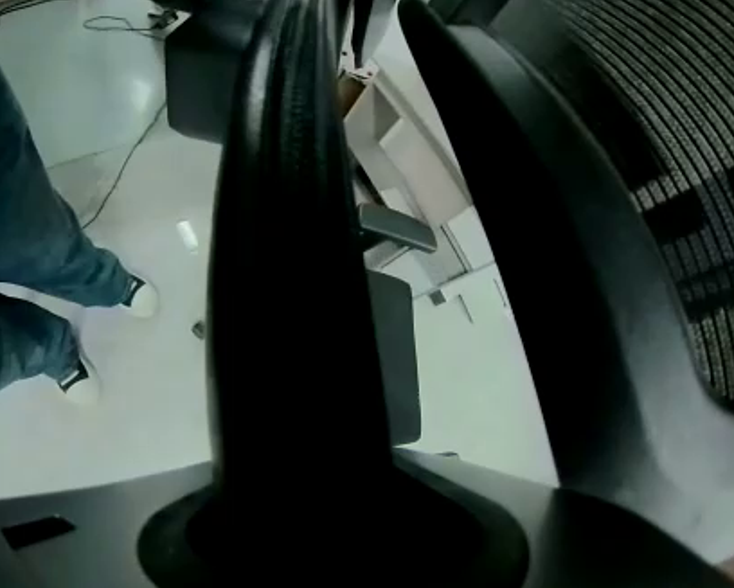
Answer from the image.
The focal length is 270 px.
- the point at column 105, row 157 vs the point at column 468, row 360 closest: the point at column 105, row 157
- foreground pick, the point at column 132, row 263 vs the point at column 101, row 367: the point at column 101, row 367
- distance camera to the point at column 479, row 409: 168.8 cm
